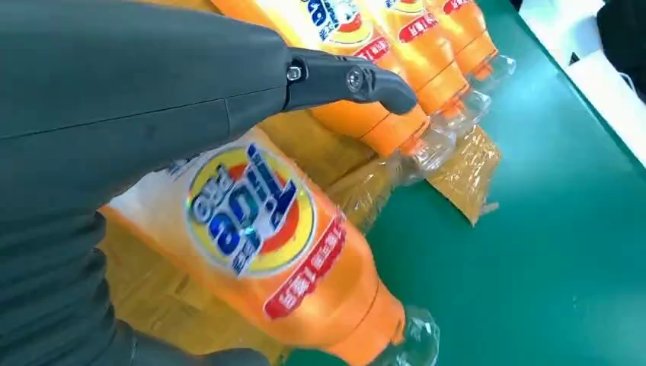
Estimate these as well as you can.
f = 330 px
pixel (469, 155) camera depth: 0.376 metres
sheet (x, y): (464, 163)
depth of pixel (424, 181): 0.333 metres
